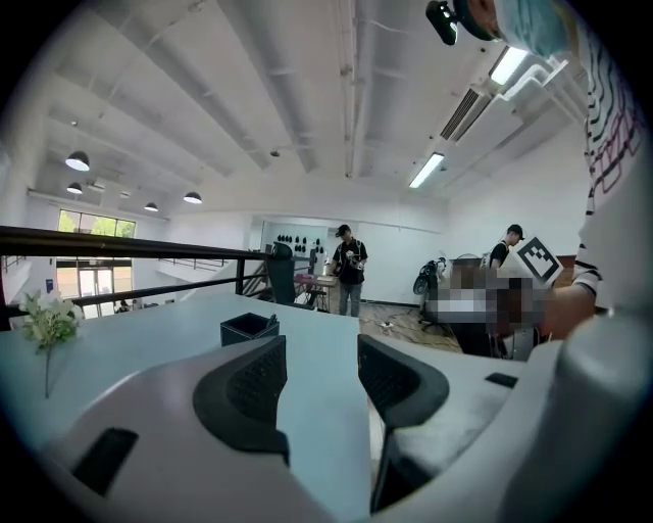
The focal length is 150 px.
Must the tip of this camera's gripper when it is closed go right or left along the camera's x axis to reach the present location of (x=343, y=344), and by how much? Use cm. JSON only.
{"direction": "right", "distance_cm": 5.0}

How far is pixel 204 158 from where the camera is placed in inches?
133.21

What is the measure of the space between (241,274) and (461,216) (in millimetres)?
4871

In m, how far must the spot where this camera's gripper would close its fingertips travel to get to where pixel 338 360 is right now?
0.354

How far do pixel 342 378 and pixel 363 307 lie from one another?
357.0cm

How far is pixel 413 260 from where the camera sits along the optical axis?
3988 mm

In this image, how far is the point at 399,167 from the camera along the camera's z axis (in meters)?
3.354

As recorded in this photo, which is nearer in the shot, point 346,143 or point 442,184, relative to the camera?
point 346,143

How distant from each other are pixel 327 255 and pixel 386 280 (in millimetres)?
2680

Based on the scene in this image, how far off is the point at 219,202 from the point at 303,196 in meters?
3.210

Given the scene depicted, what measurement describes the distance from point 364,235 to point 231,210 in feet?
14.970

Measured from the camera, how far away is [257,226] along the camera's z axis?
18.985ft

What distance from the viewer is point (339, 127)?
8.418 feet

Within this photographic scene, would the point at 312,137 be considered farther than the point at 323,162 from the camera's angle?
No

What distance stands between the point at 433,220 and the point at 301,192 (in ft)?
13.201

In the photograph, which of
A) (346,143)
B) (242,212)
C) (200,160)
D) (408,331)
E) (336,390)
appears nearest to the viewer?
(336,390)

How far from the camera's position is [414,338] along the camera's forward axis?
81.62 inches

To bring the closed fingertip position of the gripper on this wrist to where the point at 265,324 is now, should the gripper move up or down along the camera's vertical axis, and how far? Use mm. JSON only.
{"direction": "down", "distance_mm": 91}

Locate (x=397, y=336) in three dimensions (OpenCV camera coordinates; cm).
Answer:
(112.0, 118.6, 215.1)

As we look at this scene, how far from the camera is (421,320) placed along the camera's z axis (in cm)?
279.6

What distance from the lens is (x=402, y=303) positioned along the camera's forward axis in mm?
3986

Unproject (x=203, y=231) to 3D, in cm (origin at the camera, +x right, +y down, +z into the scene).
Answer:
(-455.5, -110.4, 482.9)

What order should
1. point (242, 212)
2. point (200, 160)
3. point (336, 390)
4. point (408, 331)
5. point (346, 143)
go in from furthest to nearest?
point (242, 212) → point (200, 160) → point (346, 143) → point (408, 331) → point (336, 390)

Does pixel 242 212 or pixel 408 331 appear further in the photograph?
pixel 242 212

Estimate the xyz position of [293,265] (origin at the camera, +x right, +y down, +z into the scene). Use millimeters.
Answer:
(-389, 50, 1820)

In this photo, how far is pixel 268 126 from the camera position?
2.670m

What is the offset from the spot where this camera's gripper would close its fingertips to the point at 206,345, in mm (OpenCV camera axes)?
(-340, 184, 225)
